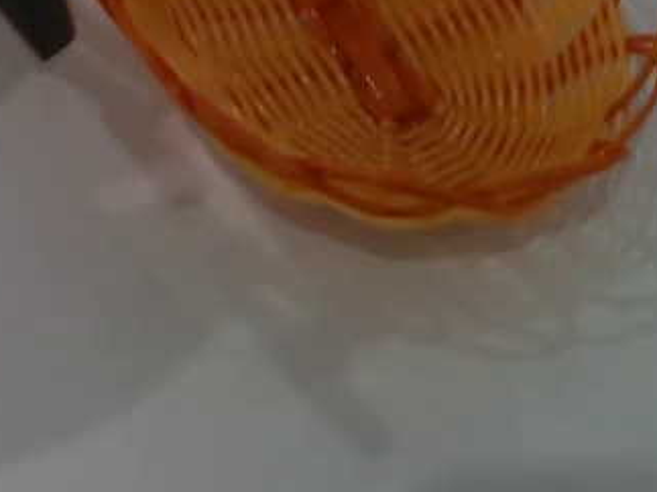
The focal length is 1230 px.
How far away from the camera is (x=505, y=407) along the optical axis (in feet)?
0.88

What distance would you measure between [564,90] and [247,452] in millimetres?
112

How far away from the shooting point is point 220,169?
0.30 metres

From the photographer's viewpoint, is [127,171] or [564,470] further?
[127,171]

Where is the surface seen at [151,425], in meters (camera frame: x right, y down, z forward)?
(-0.038, 0.039, 0.265)

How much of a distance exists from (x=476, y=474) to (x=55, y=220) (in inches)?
4.48

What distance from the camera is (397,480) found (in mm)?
259

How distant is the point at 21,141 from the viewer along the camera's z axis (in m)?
0.30

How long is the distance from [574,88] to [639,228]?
37mm

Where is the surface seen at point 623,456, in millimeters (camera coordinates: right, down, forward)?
(64, 45, 262)

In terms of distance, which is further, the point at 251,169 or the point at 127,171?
the point at 127,171

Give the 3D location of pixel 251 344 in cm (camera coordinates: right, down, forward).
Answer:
(-1.7, 2.2, 27.5)

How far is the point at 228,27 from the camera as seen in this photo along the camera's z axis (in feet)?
1.00

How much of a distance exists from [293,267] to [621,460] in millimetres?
86

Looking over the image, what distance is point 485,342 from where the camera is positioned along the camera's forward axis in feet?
0.90

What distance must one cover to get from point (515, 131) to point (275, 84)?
5.8 cm

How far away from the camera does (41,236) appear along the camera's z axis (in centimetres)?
28.9

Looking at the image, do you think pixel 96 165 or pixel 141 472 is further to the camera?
pixel 96 165

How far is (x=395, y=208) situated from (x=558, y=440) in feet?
0.21

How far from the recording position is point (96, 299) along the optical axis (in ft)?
0.92

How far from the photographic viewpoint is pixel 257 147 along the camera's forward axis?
0.25m
